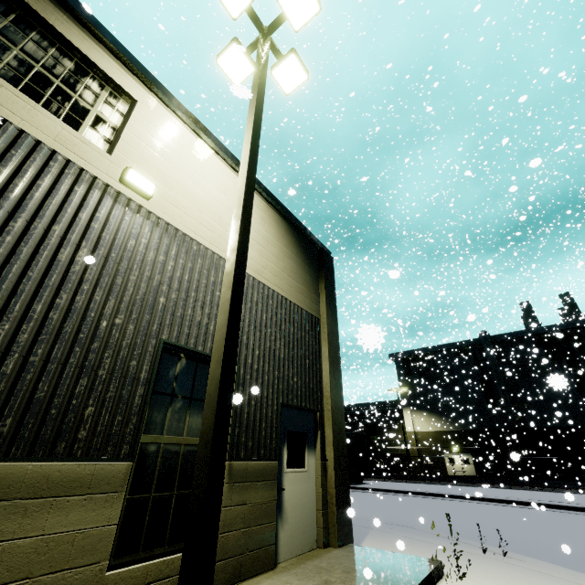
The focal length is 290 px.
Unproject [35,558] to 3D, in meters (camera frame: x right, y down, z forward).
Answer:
(-2.32, 2.40, 2.64)

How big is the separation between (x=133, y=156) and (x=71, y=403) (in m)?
3.76

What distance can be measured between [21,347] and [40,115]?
9.79ft

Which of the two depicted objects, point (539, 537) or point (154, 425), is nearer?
point (154, 425)

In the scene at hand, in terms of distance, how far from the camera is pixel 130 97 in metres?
5.10

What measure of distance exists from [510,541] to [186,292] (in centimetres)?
1127

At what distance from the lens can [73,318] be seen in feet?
11.2

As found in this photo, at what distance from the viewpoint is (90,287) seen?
365cm

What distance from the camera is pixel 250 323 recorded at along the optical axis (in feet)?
19.4

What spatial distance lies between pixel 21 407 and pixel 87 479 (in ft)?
3.32

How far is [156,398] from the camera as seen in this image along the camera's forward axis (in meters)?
4.08

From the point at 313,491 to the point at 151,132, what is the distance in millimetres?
7688

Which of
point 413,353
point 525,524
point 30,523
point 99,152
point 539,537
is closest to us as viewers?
point 30,523

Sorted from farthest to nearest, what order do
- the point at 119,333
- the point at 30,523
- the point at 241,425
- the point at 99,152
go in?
the point at 241,425, the point at 99,152, the point at 119,333, the point at 30,523

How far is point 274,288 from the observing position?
693 centimetres

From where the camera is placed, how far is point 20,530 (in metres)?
2.62

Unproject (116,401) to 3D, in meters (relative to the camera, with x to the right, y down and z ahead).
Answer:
(-2.12, 1.32, 3.53)

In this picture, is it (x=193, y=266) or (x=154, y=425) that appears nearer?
(x=154, y=425)

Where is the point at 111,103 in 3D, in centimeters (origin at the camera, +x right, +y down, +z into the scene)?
(-301, -313, 486)

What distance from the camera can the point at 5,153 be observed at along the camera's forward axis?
3338 mm

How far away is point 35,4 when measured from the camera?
4.12 m

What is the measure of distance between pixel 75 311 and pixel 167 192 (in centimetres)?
260

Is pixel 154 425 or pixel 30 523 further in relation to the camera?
pixel 154 425
